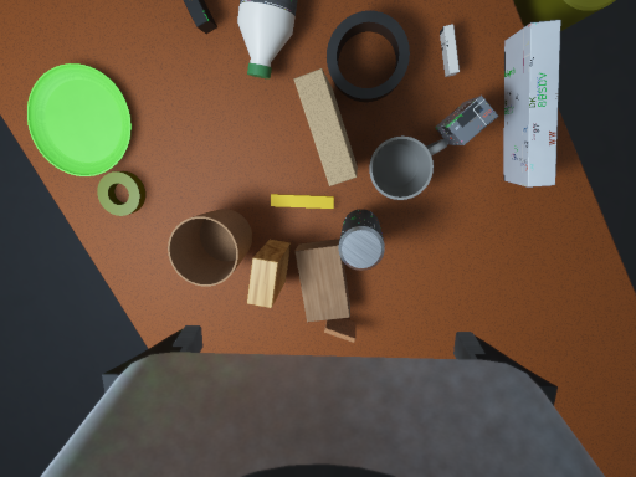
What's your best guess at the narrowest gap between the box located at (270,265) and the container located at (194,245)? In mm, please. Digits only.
20
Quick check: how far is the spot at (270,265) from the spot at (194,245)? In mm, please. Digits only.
150
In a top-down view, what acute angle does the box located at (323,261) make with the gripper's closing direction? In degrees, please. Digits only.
80
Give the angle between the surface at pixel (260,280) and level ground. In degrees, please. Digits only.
0
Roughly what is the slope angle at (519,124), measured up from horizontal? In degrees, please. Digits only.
90
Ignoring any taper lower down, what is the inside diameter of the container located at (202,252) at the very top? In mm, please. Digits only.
87
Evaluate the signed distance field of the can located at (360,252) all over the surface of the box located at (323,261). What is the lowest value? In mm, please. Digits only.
8
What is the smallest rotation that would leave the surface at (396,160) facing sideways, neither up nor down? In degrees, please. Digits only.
90
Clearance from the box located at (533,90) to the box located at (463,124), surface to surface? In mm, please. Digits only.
33
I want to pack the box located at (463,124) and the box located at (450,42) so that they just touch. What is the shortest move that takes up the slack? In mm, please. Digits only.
37
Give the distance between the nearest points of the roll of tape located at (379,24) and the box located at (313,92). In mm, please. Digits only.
5
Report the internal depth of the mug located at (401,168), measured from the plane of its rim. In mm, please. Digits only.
68
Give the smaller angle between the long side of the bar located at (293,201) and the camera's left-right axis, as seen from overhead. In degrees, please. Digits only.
2
